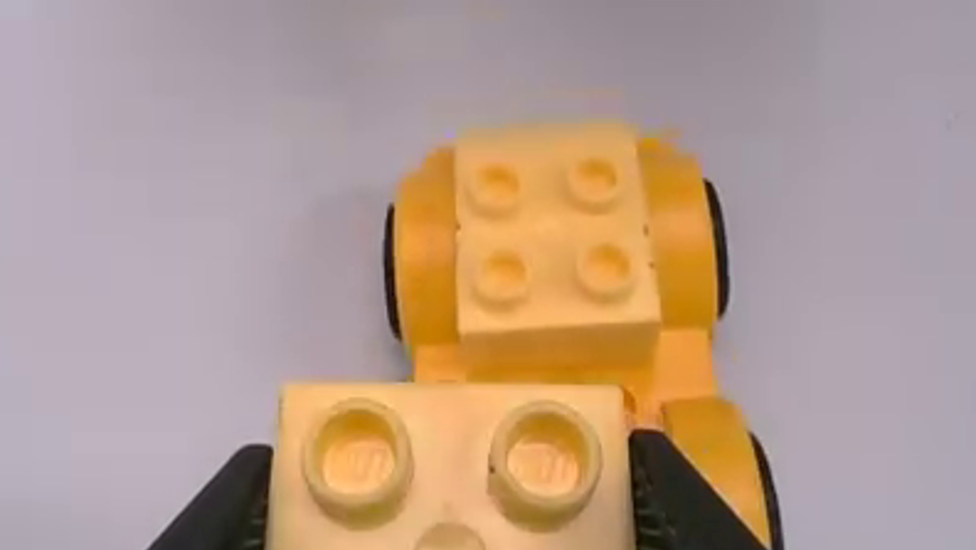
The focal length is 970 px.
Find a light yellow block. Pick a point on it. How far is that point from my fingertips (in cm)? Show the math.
Where the fingertips would meet: at (452, 496), depth: about 9.5 cm
Light yellow block: at (555, 275), depth: about 15.4 cm
Ahead = object depth - fingertip depth = 15.4 - 9.5 = 5.9 cm
Right of the fingertips: about 1.7 cm
Down from the fingertips: about -1.4 cm
Total distance = sqrt(ahead^2 + right^2 + down^2) = sqrt(5.9^2 + 1.7^2 + (-1.4)^2) = 6.3 cm
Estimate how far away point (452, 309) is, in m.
0.165
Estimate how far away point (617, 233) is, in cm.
15.7
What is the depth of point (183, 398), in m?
0.191
